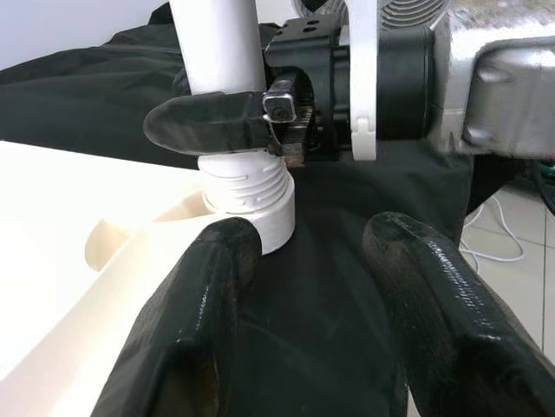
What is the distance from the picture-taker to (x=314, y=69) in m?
0.131

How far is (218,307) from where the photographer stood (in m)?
0.064

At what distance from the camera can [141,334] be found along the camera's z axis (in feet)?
0.194

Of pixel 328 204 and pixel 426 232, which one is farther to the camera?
pixel 328 204

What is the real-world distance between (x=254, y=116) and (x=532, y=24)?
0.093 meters

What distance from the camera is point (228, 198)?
6.84 inches

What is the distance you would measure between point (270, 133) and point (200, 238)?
0.064 meters

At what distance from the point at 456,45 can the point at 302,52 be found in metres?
0.053

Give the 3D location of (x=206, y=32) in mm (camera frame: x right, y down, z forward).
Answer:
(-28, -68, 135)

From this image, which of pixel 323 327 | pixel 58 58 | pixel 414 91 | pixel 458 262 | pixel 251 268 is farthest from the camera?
pixel 58 58

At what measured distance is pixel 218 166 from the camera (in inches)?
6.46

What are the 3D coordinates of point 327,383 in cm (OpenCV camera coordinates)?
(2.1, 7.7, 15.2)

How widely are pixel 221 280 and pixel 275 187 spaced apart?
0.368 feet

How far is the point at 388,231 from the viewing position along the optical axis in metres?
0.086

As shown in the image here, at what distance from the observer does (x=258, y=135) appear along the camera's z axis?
5.26 inches

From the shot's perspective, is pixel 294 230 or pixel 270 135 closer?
pixel 270 135

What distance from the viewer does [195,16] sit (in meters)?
0.134

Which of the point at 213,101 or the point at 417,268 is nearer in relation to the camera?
the point at 417,268

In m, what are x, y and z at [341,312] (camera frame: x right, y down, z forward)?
(0.032, 0.053, 0.177)

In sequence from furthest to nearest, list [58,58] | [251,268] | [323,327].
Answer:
1. [58,58]
2. [323,327]
3. [251,268]

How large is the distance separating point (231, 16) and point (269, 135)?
0.159ft

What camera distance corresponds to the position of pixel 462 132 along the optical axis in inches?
5.06
